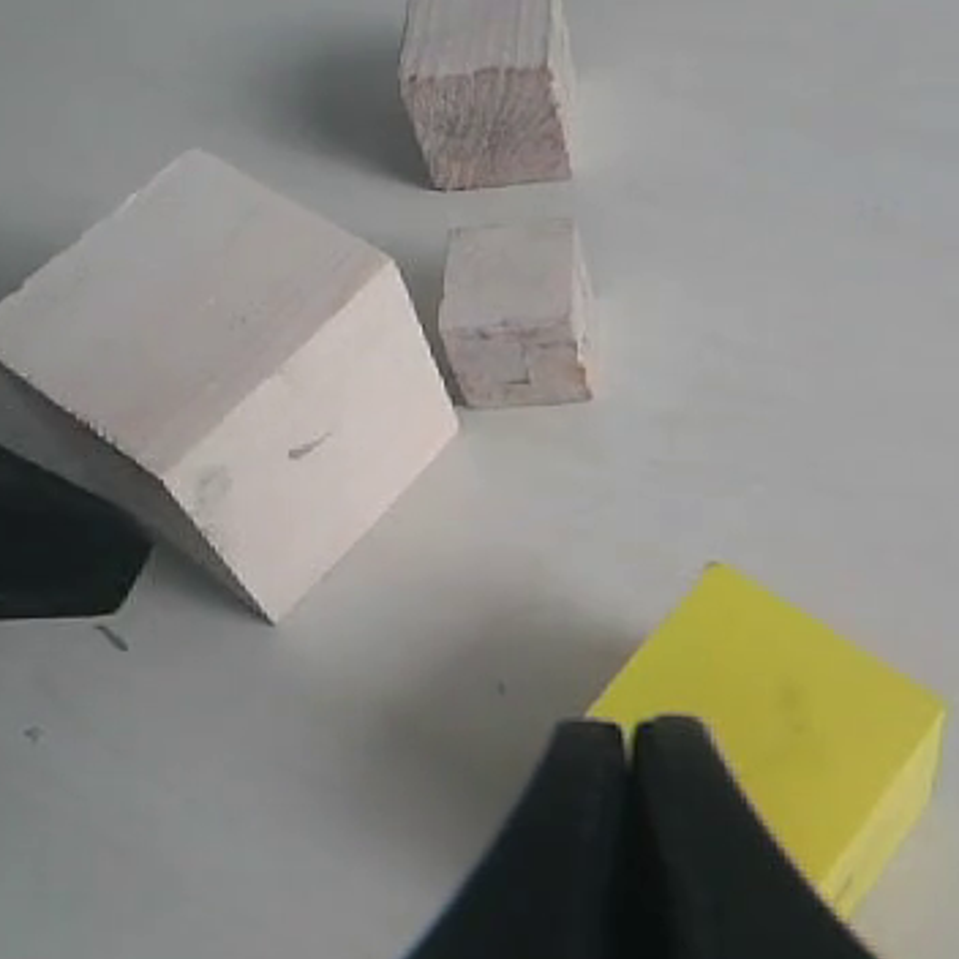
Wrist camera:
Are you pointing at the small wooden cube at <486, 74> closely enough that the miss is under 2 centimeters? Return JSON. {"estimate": false}
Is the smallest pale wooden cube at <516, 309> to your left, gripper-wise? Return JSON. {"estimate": true}
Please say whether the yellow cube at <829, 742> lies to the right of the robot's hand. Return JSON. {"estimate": true}
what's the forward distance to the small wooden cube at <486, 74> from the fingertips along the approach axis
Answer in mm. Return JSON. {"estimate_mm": 334}
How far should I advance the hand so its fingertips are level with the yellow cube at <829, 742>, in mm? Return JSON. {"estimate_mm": 135}
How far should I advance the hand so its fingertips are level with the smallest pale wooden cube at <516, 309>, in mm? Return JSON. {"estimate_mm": 270}
